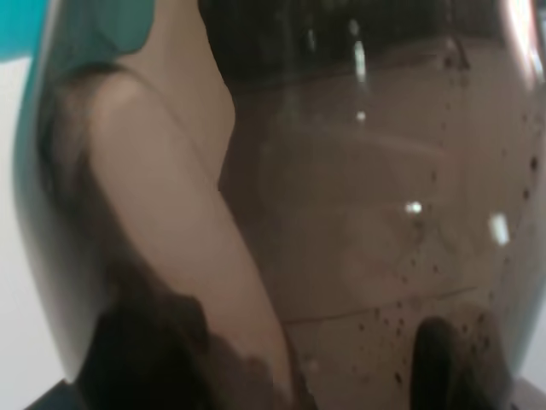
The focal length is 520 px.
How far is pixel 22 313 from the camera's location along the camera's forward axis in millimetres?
219
